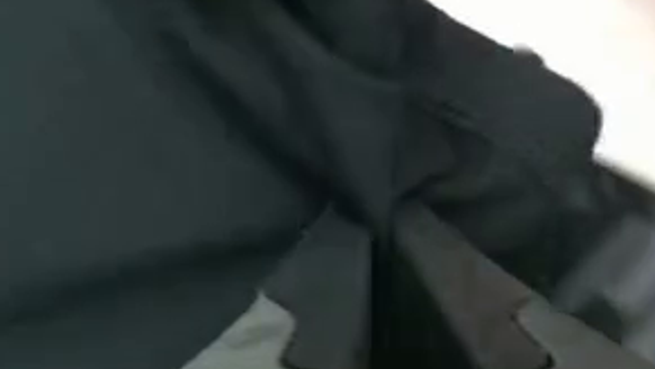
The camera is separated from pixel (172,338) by 5.0 inches.
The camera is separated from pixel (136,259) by 5.0 inches.
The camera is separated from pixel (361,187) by 4.4 inches.
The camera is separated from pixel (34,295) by 5.1 inches.
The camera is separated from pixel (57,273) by 5.1 inches.
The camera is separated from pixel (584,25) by 7.3 inches.
